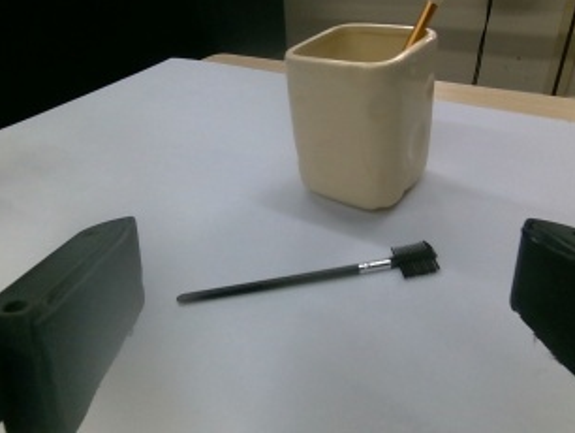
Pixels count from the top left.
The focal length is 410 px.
**Would a 5 cm slot accommodate the cup located at <359, 81> widthwise? Answer yes or no.**
no

**Can you tell how far the brush located at <412, 258> is from the camera (centimetres)? Tell me briefly.**
Estimated at 25.4 cm.

**What is the distance between the cup located at <359, 81> and the brush located at <412, 258>, measured point to point (centimetres)? Tell me briefly.**
Approximately 11.2 cm.

